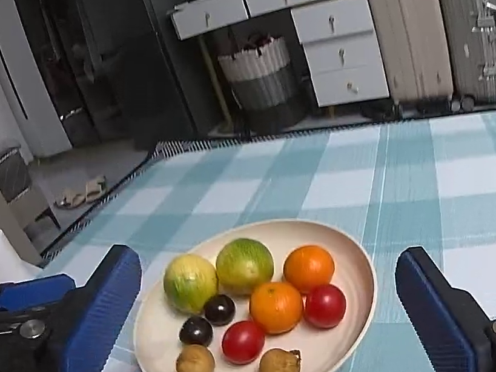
<question>Is the red tomato at <326, 302> too broad to fit between fingers with a 5.5 cm opening? Answer in JSON.</question>
<answer>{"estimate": false}</answer>
<question>Should the red tomato at <326, 302> be slid right or left to be centred horizontally, assuming the camera doesn't move? Answer in JSON.</question>
<answer>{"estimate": "left"}</answer>
